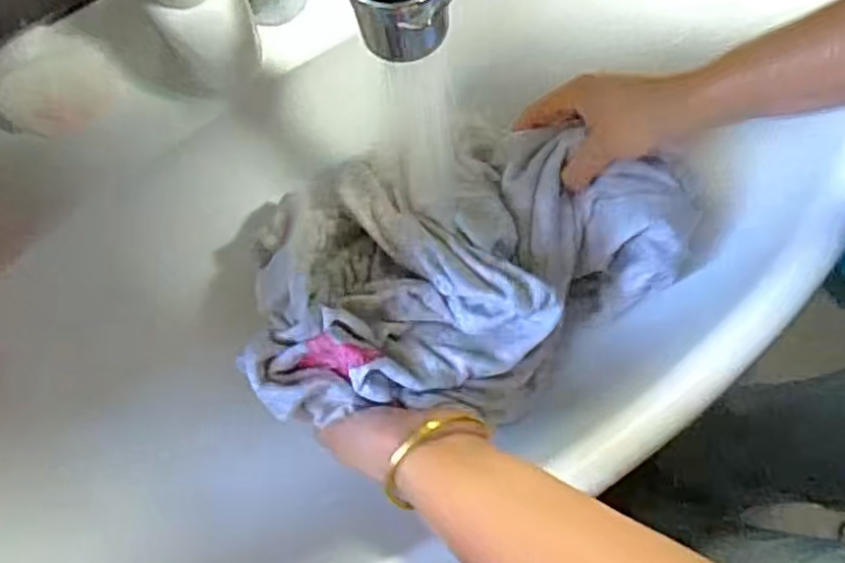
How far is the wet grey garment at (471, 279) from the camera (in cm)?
50.0
